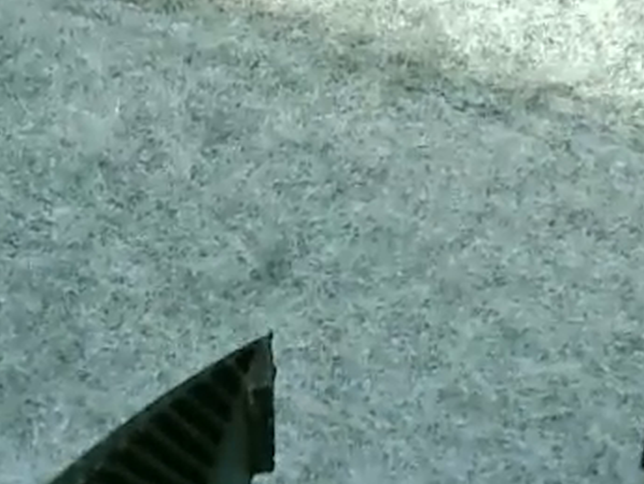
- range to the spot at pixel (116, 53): 191 millimeters
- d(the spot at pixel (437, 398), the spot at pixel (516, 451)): 19 millimeters
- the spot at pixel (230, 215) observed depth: 182 millimeters
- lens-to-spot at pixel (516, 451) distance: 172 millimeters
